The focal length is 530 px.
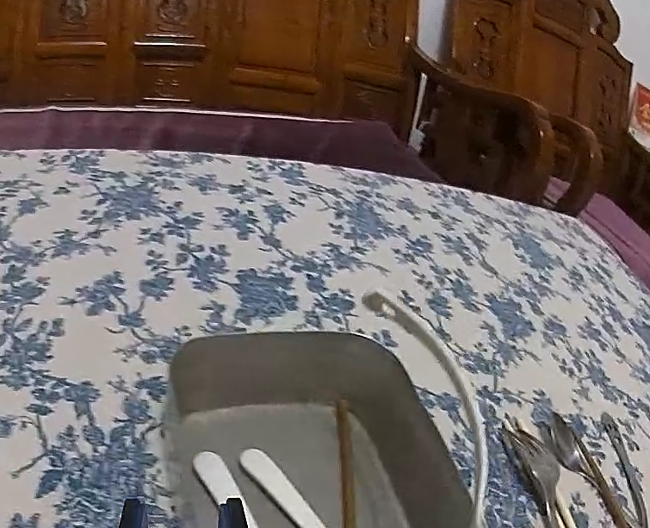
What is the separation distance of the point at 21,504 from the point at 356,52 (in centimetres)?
125.3

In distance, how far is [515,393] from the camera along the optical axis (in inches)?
14.73

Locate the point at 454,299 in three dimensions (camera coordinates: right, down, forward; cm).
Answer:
(11.5, 2.7, 46.1)

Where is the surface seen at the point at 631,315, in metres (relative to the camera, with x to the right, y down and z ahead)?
(0.382, 0.038, 0.574)

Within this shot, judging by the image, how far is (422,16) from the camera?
4.325 feet

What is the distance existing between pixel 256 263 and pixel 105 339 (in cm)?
15.0

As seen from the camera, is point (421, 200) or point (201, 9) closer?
point (421, 200)

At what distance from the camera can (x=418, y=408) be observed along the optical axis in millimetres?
257

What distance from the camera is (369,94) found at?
4.218 feet

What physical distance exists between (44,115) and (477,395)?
998mm

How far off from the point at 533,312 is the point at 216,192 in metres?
0.330

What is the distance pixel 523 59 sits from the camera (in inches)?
54.35

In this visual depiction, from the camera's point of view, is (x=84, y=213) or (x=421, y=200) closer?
(x=84, y=213)

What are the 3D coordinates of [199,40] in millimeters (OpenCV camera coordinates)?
(-254, -529, 1133)

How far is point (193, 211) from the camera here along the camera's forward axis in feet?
1.570

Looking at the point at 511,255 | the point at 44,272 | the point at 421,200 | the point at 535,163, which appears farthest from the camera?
the point at 535,163

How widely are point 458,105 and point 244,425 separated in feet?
3.155

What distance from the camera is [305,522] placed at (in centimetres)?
23.0

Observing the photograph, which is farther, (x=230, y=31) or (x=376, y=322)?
(x=230, y=31)

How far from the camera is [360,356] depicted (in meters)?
0.287

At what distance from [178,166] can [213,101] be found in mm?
681

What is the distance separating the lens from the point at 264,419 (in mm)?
283

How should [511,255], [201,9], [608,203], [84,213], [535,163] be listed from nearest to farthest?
1. [84,213]
2. [511,255]
3. [535,163]
4. [201,9]
5. [608,203]
